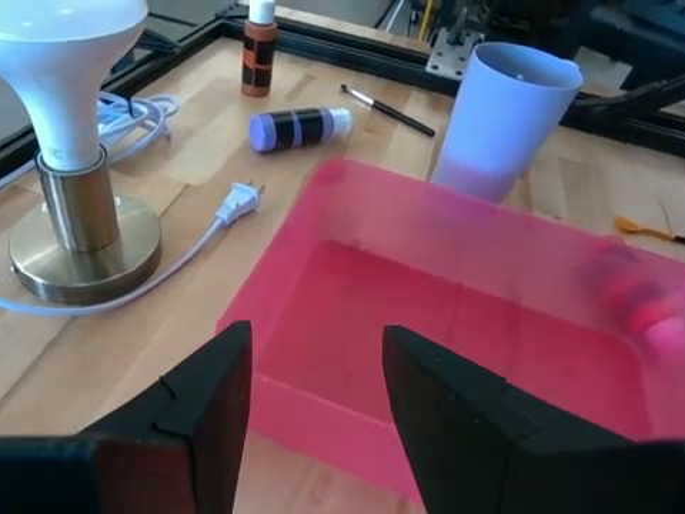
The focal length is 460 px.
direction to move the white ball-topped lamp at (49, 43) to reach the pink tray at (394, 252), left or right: right
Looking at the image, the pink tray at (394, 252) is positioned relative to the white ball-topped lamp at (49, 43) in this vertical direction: down.
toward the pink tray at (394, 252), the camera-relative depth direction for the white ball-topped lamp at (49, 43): farther
